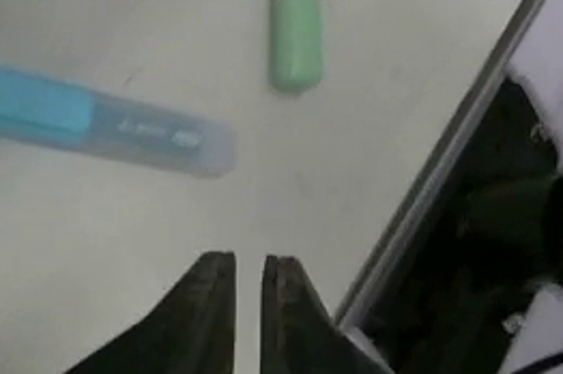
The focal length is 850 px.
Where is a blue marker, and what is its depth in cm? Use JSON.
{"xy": [5, 104], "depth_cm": 29.5}
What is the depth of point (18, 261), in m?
0.310
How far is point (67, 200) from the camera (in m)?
0.325
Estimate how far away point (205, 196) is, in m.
0.368
